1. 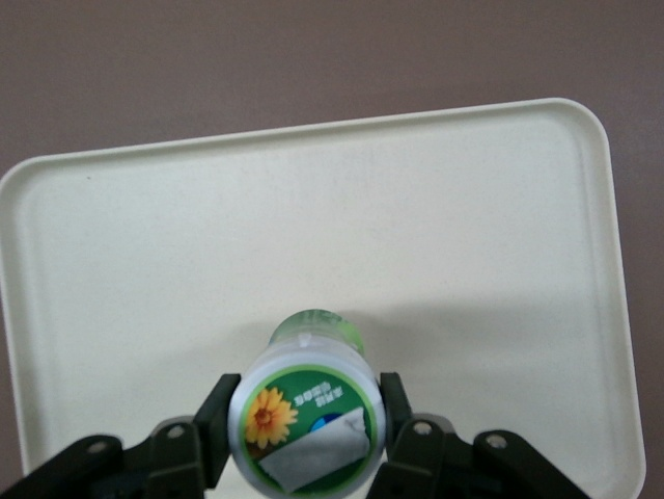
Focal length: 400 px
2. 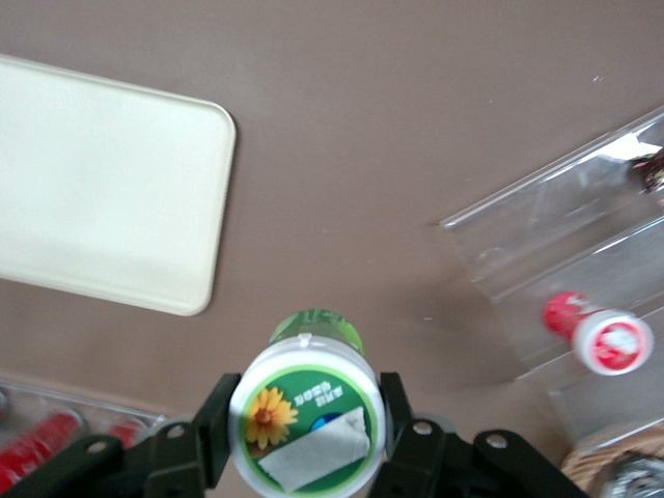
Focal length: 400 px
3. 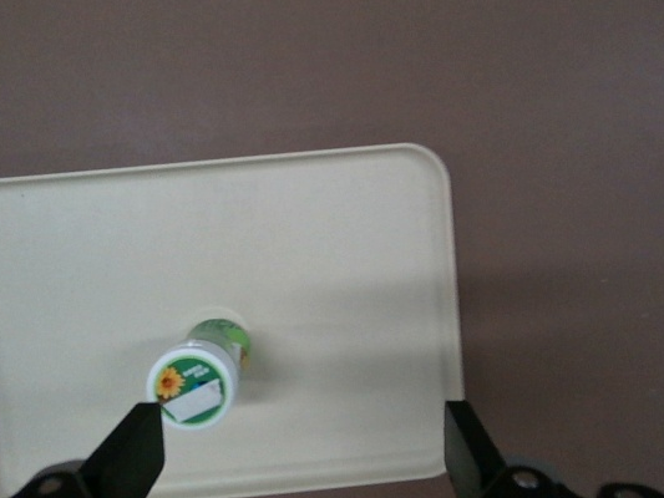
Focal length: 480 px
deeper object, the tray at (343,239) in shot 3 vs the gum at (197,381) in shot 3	The tray.
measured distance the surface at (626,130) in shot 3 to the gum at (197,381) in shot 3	37.5 cm.
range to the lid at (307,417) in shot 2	13.3 cm.
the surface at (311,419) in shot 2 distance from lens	13.3 cm.
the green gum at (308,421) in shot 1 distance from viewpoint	13.2 cm.
